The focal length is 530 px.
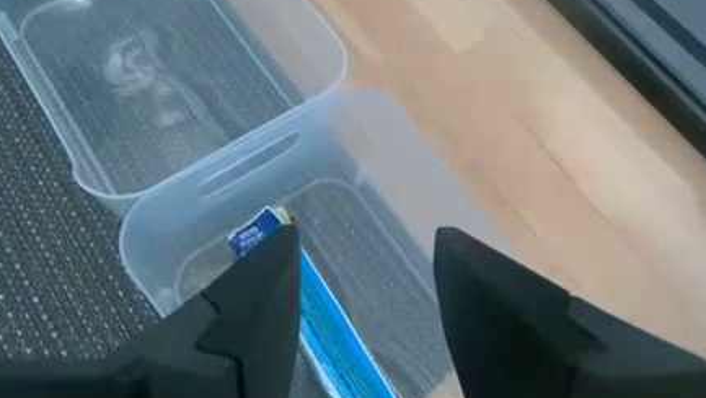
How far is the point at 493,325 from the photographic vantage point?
0.081m

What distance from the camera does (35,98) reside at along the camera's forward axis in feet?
1.005

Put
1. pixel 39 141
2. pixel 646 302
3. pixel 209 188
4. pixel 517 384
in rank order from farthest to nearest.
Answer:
pixel 646 302
pixel 39 141
pixel 209 188
pixel 517 384

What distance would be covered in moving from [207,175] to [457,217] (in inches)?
6.53

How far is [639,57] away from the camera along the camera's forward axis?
39.7 centimetres

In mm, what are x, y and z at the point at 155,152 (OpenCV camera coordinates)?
(-118, -28, 310)

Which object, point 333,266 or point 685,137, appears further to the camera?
point 685,137

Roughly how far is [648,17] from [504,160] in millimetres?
183

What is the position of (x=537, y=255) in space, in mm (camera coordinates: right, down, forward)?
(114, 34, 339)

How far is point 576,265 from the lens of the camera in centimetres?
34.2

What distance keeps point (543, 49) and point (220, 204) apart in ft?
0.874

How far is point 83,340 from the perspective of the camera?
0.868ft

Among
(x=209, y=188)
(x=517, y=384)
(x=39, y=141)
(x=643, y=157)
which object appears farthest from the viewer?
(x=643, y=157)

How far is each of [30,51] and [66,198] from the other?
0.341 feet

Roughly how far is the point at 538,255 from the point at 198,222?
208 millimetres

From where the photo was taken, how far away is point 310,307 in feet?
0.893

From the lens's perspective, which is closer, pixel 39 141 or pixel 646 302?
pixel 39 141

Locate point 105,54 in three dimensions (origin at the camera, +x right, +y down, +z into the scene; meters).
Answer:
(-0.158, -0.092, 0.325)

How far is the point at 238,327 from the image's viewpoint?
2.58 inches

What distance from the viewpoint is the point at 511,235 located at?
34.0cm

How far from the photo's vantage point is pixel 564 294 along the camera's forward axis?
0.255ft

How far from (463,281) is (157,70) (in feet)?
0.962

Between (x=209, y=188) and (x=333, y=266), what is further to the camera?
(x=333, y=266)
